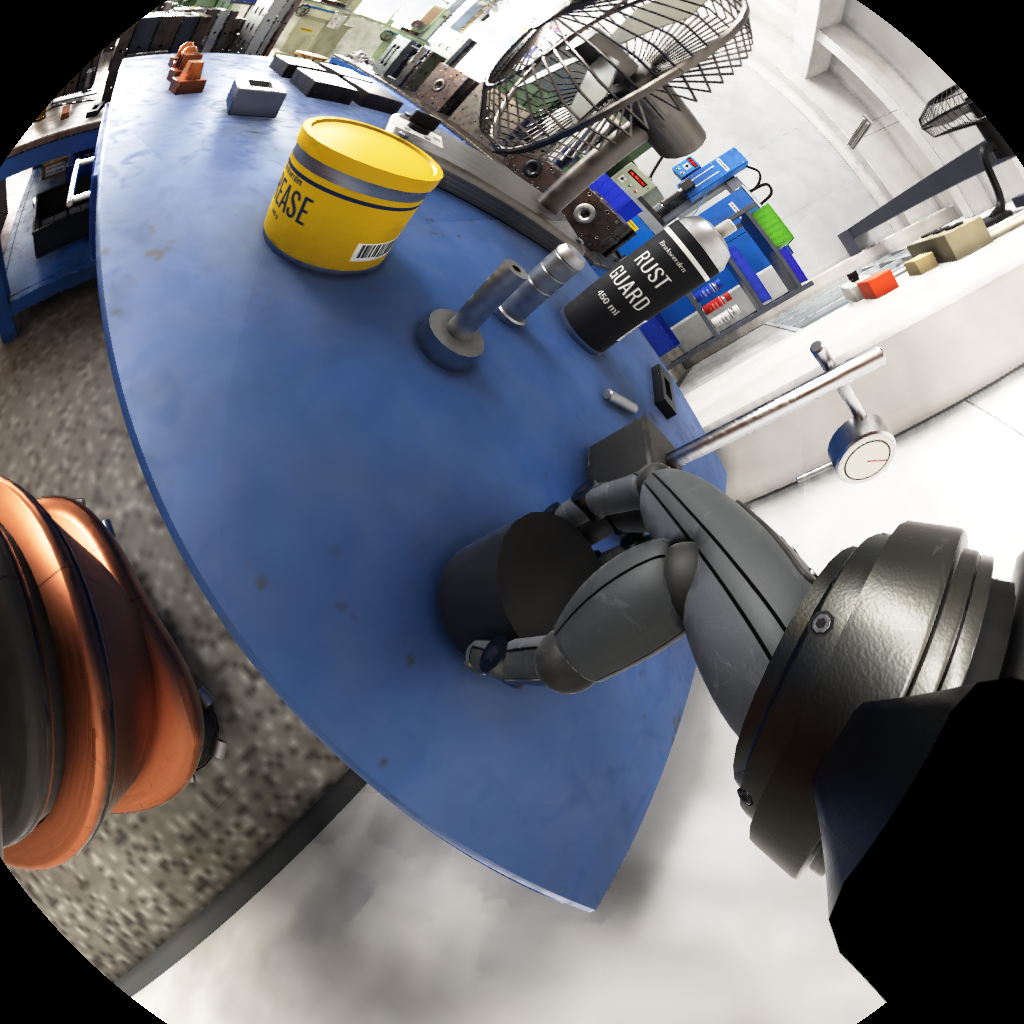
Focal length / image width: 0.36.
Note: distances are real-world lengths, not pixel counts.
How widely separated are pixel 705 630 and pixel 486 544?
89 mm

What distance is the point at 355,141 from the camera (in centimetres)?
11.8

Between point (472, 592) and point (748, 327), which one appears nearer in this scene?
point (472, 592)

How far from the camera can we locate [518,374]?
0.26m

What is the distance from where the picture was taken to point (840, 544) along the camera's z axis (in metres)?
0.36

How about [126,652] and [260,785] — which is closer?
[126,652]

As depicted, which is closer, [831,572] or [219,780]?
[831,572]

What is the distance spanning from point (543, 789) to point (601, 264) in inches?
66.80

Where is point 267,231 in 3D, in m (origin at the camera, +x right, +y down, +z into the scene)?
(-0.144, -0.165, 0.141)

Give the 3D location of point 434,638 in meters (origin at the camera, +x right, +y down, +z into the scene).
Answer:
(-0.032, 0.052, 0.146)

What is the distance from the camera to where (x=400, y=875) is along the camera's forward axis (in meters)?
0.30

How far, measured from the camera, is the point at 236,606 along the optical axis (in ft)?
0.33

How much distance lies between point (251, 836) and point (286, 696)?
0.82 meters

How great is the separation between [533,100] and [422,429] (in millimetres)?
4760

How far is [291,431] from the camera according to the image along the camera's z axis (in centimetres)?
13.4

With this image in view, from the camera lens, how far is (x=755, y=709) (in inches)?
1.66

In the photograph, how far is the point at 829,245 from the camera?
2.66 metres

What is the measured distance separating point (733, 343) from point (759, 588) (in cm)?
483.6

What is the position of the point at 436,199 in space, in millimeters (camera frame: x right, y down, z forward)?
(-81, -334, 294)

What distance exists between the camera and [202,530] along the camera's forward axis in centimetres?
9.9

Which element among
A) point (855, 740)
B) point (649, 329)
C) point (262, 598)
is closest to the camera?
point (855, 740)

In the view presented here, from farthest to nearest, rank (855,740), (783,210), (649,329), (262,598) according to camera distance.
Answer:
(783,210), (649,329), (262,598), (855,740)

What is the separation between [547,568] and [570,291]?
15.99 inches
